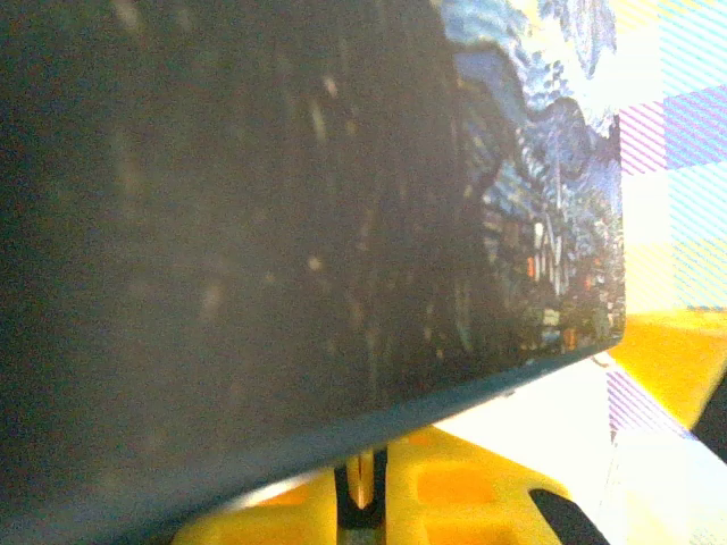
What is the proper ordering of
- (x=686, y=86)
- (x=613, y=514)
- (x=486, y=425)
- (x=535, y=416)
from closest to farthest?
(x=486, y=425), (x=535, y=416), (x=686, y=86), (x=613, y=514)

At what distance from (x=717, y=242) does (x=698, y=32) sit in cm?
24.5

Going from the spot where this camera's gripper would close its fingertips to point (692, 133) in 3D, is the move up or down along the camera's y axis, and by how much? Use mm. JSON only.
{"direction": "up", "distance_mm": 203}

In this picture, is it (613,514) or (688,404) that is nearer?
(688,404)

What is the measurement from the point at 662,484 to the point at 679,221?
1.175 ft

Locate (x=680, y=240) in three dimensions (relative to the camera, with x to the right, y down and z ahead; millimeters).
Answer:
(404, -42, 550)

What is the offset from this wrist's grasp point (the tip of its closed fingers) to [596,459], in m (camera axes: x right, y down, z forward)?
(0.266, 0.171, 0.398)

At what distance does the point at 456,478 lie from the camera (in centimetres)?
7.0

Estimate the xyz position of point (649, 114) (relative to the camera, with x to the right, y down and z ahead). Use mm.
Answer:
(363, -199, 548)

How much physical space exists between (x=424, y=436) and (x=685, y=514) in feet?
2.411

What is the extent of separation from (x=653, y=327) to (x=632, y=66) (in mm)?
534

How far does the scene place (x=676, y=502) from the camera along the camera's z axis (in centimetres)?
59.9

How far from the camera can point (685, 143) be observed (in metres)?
0.533

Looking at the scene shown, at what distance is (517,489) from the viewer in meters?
0.062

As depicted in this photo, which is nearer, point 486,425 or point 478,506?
point 478,506

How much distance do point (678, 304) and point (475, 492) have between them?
630 mm

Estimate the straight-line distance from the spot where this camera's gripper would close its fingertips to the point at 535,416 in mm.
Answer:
259

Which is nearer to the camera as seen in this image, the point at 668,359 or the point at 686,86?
the point at 668,359

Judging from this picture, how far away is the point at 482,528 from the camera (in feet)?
0.188

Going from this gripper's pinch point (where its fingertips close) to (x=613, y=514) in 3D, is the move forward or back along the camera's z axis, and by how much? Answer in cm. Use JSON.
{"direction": "forward", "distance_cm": 47.7}

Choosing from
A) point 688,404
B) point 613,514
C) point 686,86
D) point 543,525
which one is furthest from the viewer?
point 613,514

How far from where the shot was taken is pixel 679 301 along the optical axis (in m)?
0.560

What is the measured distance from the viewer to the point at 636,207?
0.572 meters

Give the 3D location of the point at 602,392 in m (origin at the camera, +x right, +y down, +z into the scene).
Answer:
(0.296, 0.143, 0.533)

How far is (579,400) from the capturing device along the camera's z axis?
43.1 centimetres

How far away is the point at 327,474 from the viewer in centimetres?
6.6

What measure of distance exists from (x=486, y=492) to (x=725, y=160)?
0.630 meters
